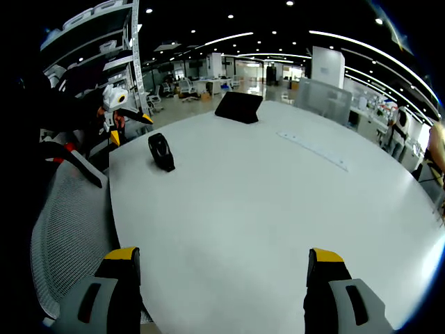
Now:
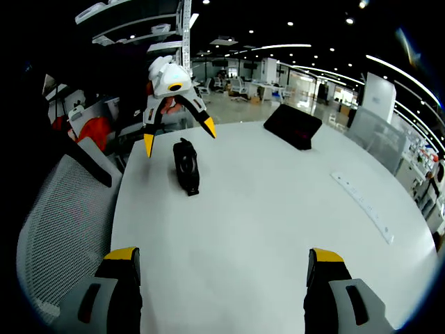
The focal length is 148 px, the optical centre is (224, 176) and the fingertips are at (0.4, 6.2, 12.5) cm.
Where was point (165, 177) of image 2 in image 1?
[145, 167]
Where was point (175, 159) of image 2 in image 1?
[151, 149]
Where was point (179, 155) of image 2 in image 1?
[154, 142]
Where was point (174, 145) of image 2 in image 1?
[149, 138]
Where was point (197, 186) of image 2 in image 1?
[173, 164]
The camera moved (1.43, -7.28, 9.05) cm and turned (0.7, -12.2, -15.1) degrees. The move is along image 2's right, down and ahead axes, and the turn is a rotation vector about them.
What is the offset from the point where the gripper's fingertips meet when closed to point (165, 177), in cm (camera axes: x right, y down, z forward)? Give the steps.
Same point in image 1: (145, 167)
Lens distortion: too large to triangulate
Estimated depth: about 33.4 cm
Right of the camera: about -14.1 cm
Down from the camera: about 0.2 cm
Offset = (right, down, depth) - fingertips = (-14.1, 0.2, 33.4) - (0.4, 6.2, 12.5) = (-14.5, -6.0, 20.9) cm
Between the fingers? no
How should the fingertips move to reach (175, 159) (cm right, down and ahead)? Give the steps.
Same point in image 1: (151, 149)
Lens distortion: too large to triangulate
Estimated depth: about 31.2 cm
Right of the camera: about -10.7 cm
Down from the camera: about -3.8 cm
Offset = (right, down, depth) - fingertips = (-10.7, -3.8, 31.2) - (0.4, 6.2, 12.5) = (-11.1, -10.0, 18.7) cm
Between the fingers? no
